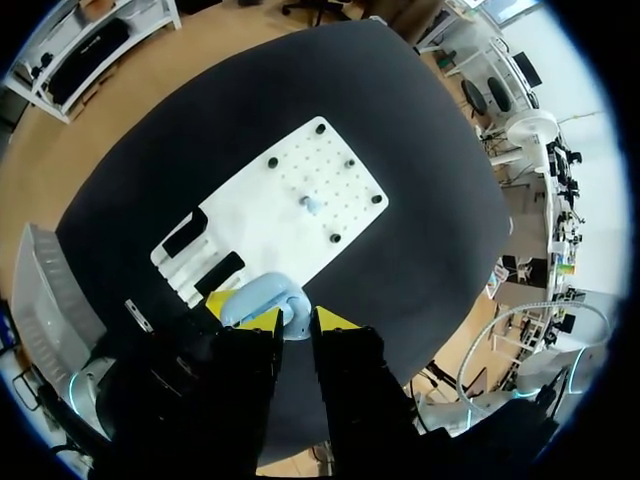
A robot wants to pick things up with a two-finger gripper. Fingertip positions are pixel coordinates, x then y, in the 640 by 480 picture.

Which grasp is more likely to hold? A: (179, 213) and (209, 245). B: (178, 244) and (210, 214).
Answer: A

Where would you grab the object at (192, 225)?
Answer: [[178, 219], [201, 247]]

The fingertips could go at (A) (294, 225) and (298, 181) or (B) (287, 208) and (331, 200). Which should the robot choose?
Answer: B

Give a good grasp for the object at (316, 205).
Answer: [[307, 219], [312, 190]]

